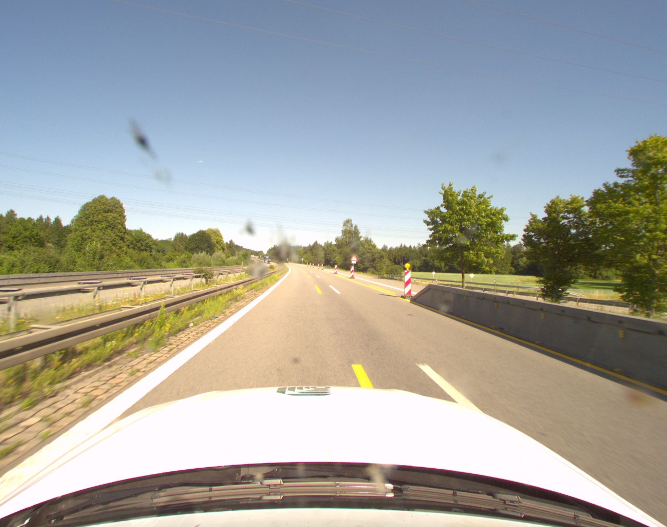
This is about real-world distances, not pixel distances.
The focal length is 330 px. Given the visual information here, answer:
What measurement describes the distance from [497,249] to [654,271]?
11.8 meters

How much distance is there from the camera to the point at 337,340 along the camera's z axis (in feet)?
20.9

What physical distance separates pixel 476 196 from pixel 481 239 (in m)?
3.38

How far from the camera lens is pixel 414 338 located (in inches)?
255

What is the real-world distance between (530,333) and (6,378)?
26.5 ft

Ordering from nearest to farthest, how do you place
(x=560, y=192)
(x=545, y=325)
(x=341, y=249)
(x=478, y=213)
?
(x=545, y=325), (x=560, y=192), (x=478, y=213), (x=341, y=249)

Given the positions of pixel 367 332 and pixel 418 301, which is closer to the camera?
pixel 367 332

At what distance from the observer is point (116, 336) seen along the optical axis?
516 cm

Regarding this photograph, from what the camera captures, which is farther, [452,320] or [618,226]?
[618,226]

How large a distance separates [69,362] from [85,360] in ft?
0.67

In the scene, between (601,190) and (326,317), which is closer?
(326,317)

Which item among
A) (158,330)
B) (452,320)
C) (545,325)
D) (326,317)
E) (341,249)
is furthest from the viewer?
(341,249)

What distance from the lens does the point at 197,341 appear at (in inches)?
242

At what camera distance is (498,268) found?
26.9 metres

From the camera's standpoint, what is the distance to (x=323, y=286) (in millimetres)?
20060

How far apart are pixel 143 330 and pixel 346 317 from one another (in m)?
5.03

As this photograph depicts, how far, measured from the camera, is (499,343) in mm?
6271

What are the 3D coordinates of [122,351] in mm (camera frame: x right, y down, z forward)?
(-3545, 1456, 5168)

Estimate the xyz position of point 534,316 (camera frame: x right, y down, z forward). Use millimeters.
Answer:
(3734, 989, 6672)

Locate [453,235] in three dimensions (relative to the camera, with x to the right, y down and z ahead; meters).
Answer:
(9.84, -2.34, 28.83)

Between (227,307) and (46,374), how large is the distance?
23.5 feet

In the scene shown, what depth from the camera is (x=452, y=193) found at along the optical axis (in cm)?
2532

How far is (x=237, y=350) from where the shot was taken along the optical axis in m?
5.52
